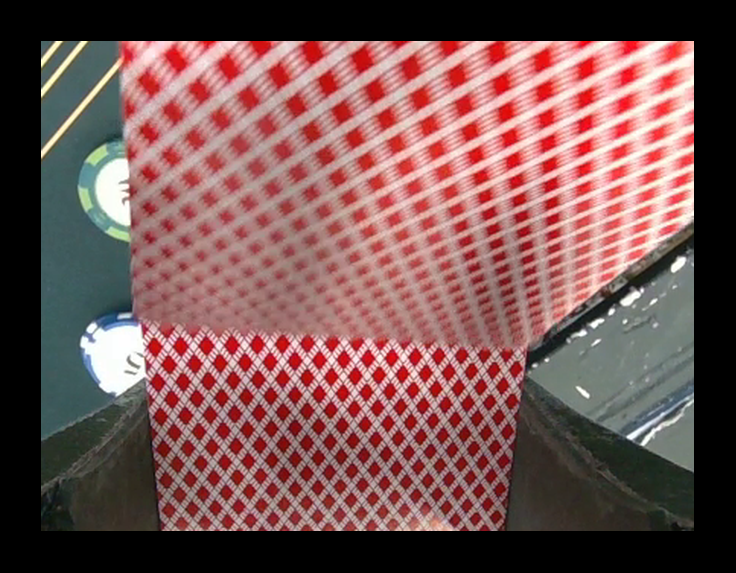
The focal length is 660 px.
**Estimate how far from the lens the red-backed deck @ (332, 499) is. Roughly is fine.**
0.11 m

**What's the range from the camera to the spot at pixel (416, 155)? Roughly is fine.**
0.07 m

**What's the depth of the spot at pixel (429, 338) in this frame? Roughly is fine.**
0.10 m

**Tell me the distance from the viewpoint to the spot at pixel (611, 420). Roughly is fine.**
0.32 m

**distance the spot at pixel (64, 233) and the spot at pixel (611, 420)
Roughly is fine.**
0.26 m

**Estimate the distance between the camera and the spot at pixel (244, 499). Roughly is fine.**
0.11 m

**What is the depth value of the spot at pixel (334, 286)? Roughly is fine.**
0.09 m

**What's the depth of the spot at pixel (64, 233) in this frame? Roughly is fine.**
0.26 m

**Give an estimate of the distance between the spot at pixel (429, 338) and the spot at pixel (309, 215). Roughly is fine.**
0.04 m

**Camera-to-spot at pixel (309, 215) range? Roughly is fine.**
0.08 m

